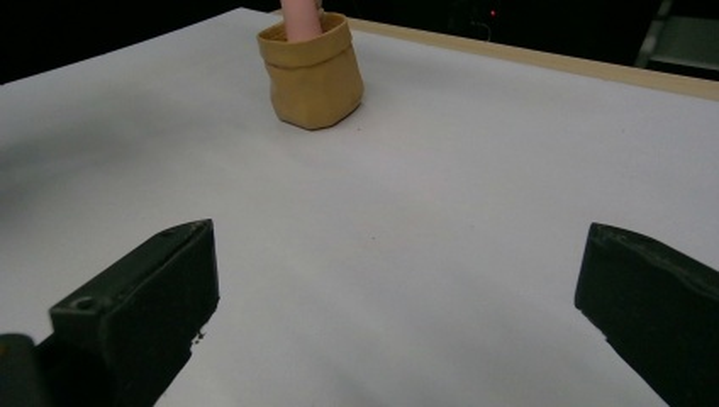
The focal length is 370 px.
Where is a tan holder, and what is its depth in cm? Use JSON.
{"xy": [312, 72], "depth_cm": 28.9}
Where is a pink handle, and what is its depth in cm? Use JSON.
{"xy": [300, 19], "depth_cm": 30.6}
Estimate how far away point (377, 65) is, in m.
0.419
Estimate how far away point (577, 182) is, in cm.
24.5
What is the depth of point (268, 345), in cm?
18.1
